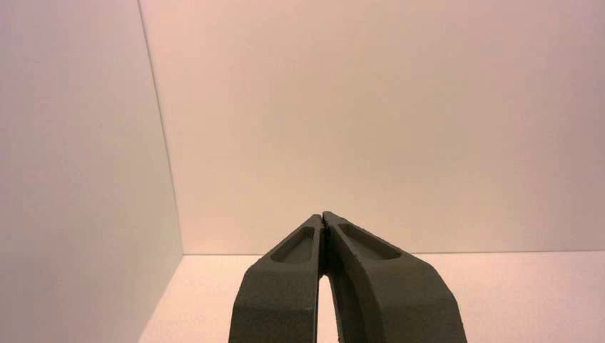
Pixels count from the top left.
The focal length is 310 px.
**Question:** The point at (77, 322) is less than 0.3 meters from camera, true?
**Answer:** no

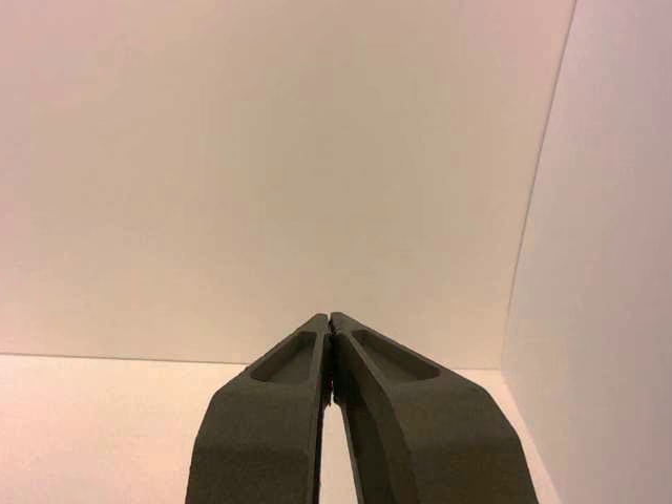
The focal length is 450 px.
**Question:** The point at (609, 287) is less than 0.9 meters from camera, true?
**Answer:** yes

